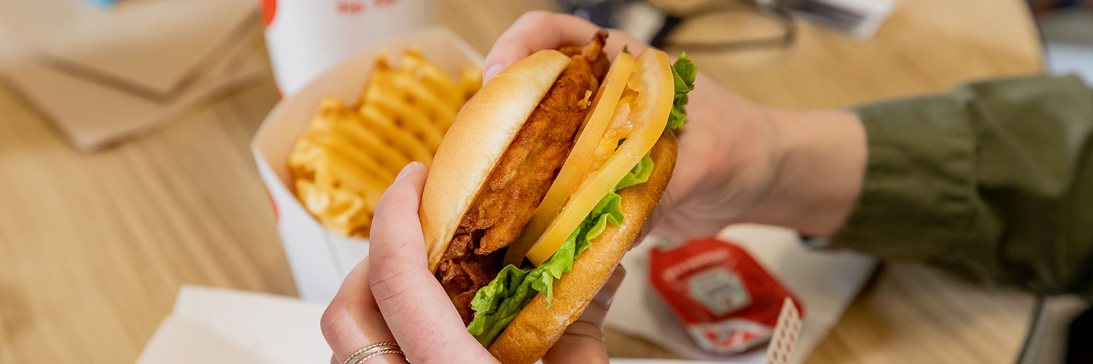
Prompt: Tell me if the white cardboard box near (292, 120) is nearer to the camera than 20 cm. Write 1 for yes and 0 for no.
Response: 0

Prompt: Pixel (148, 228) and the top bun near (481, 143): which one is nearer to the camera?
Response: the top bun near (481, 143)

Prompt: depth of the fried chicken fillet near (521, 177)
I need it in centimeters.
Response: 32.5 cm

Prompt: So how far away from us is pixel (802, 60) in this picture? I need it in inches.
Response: 23.7 in

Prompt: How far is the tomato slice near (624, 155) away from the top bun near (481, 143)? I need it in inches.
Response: 2.0 in

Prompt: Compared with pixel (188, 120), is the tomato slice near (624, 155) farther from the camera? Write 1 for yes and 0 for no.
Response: 0

